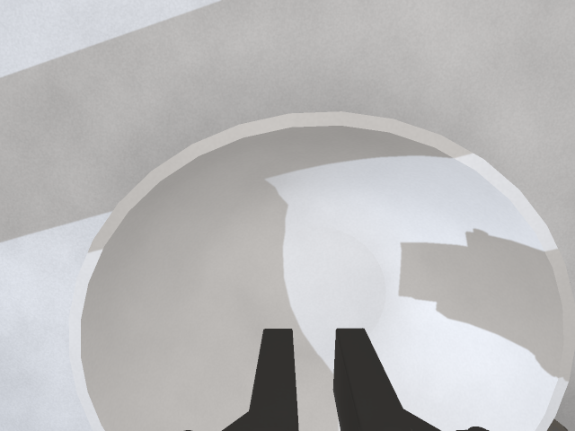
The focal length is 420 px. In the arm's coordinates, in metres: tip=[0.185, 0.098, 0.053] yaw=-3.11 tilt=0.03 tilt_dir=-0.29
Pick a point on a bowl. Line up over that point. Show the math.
Bowl: pixel (318, 268)
Spot straight below the gripper: (308, 300)
Error right in the image ≈ 0.003 m
Error up in the image ≈ 0.013 m
Image right, in the arm's axes = (cos(yaw), sin(yaw)) = (cos(-3.11), sin(-3.11)) = (-1.000, -0.032)
Image up, in the arm's axes = (-sin(yaw), cos(yaw)) = (0.032, -1.000)
Move = error right * image right + error up * image up = 0.003 * (-1.000, -0.032) + 0.013 * (0.032, -1.000) = (-0.003, -0.013) m
New position = tip + move = (0.185, 0.098) + (-0.003, -0.013) = (0.182, 0.085) m
Length of the move = sqrt((-0.003)^2 + (-0.013)^2) = 0.013 m
Already lined up (within 0.02 m)? 0.013 < 0.02, so yes
